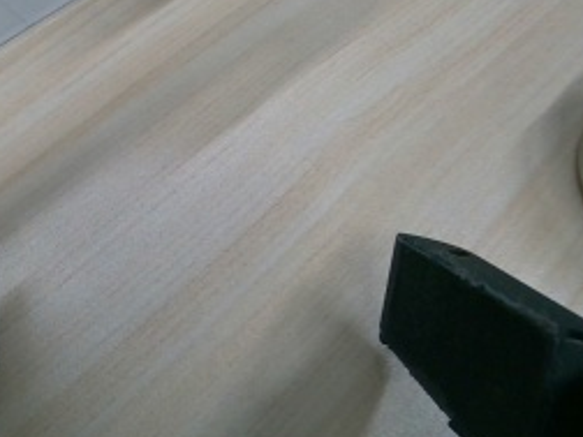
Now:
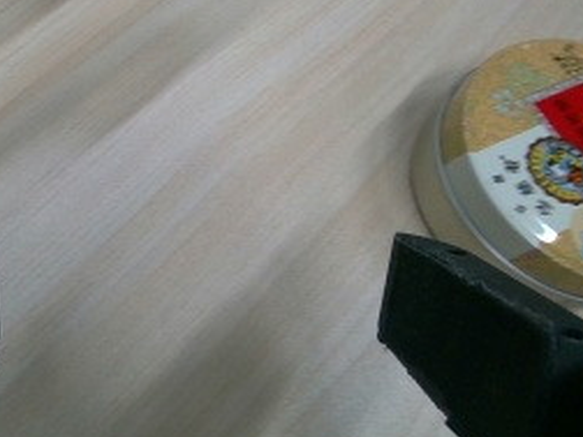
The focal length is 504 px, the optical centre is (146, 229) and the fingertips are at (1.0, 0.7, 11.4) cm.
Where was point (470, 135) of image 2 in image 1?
out of view
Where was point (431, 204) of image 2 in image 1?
out of view
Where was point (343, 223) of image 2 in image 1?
[503, 232]
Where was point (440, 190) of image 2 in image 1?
out of view
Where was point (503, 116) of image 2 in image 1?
out of view
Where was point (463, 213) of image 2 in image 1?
out of view
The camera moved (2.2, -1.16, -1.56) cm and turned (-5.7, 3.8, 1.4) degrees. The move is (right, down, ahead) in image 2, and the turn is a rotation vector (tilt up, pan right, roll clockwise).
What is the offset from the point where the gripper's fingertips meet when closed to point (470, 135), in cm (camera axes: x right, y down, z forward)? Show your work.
Match in image 1: out of view, so can't triangulate
Estimated depth: about 12.2 cm
Right of the camera = (x - centre x) * depth / focal length = (470 - 146) * 12.2 / 504 = 7.8 cm
Down from the camera = (y - centre y) * depth / focal length = (135 - 229) * 12.2 / 504 = -2.3 cm
From the fingertips = (right, down, depth) - fingertips = (7.8, -2.3, 12.2) - (1.0, 0.7, 11.4) = (6.8, -3.0, 0.8) cm
Between the fingers? no
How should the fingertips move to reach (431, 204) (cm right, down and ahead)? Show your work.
Match in image 1: out of view, so can't triangulate
Estimated depth: about 13.4 cm
Right of the camera = (x - centre x) * depth / focal length = (431 - 146) * 13.4 / 504 = 7.6 cm
Down from the camera = (y - centre y) * depth / focal length = (204 - 229) * 13.4 / 504 = -0.7 cm
From the fingertips = (right, down, depth) - fingertips = (7.6, -0.7, 13.4) - (1.0, 0.7, 11.4) = (6.6, -1.4, 2.0) cm
Between the fingers? no
